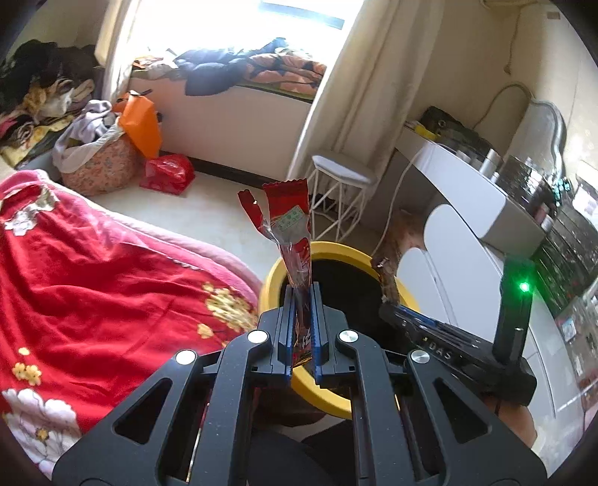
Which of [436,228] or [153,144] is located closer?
[436,228]

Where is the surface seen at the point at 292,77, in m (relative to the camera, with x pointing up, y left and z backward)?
(0.914, 0.040, -1.084)

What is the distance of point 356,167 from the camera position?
1.118 m

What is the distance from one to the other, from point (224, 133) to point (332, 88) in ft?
2.461

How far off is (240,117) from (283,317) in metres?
1.440

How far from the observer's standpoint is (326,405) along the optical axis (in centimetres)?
17.6

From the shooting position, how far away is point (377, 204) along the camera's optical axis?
1.429 meters

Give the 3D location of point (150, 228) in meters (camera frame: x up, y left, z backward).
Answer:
(0.016, 0.253, -0.333)

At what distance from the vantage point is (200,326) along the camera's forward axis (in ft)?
0.764

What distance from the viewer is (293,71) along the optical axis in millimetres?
1072

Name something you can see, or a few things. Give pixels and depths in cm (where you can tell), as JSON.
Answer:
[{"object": "red snack wrapper", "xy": [290, 228], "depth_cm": 11.5}, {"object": "yellow-rimmed bin", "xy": [271, 273], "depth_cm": 27.1}, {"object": "red floral blanket", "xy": [93, 284]}]

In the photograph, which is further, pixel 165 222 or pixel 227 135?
pixel 227 135

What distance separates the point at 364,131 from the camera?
3.818ft

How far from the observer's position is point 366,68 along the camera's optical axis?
93.1 cm

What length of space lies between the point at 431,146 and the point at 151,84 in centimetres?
175.5

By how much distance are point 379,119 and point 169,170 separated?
126.9 cm

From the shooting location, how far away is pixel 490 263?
1.349ft

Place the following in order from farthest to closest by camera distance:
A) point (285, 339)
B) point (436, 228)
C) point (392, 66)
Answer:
point (392, 66) → point (436, 228) → point (285, 339)
